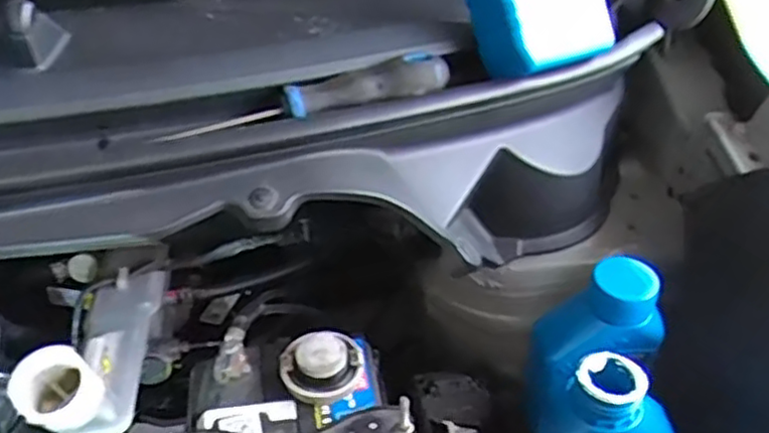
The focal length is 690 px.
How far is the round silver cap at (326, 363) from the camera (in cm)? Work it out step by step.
Opposite edges: (278, 366), (363, 366)
Actual size ≈ 5.6 cm
Apparent size = 363 − 278 = 85 px
Depth = focal length × actual size / apparent size = 690 × 5.6 / 85 = 45.5 cm
